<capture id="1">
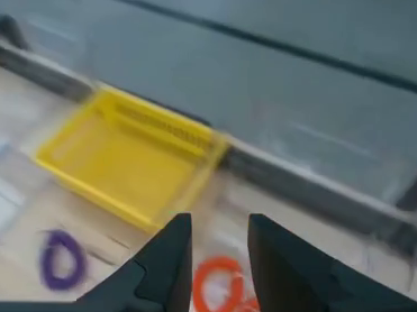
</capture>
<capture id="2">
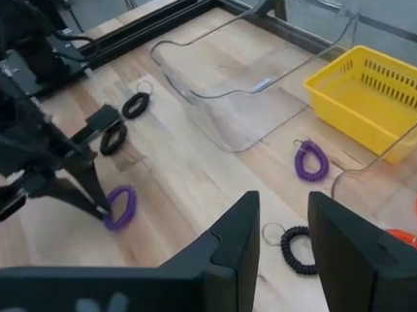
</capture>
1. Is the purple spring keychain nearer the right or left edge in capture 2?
right
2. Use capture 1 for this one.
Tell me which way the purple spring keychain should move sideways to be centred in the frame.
right
